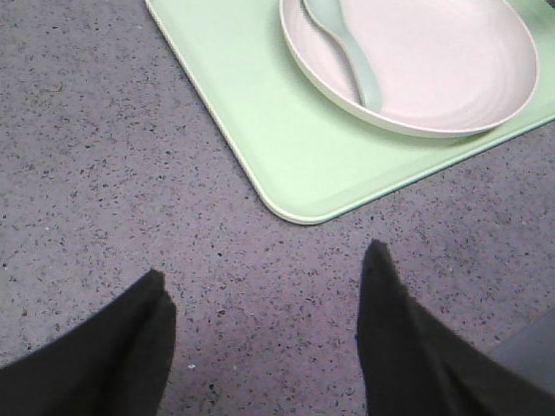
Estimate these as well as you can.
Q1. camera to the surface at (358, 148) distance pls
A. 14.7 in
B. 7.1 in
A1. A. 14.7 in

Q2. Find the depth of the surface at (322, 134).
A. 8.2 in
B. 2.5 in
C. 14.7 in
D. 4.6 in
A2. C. 14.7 in

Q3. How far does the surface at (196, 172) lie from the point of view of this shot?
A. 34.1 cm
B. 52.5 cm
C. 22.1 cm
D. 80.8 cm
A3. A. 34.1 cm

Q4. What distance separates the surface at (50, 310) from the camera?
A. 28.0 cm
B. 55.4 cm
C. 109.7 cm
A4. A. 28.0 cm

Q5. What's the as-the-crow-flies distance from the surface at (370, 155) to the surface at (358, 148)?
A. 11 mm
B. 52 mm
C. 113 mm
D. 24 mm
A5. A. 11 mm

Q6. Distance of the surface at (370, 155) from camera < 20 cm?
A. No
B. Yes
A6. A. No

